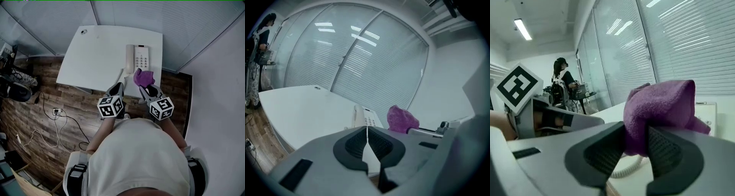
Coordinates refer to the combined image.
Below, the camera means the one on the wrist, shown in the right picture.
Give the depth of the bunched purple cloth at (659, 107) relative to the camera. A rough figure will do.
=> approx. 9 centimetres
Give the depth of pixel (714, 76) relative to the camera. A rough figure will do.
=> approx. 37 centimetres
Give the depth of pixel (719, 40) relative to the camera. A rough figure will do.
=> approx. 27 centimetres
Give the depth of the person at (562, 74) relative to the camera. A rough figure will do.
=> approx. 169 centimetres
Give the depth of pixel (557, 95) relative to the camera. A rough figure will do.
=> approx. 172 centimetres
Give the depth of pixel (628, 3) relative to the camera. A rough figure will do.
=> approx. 70 centimetres
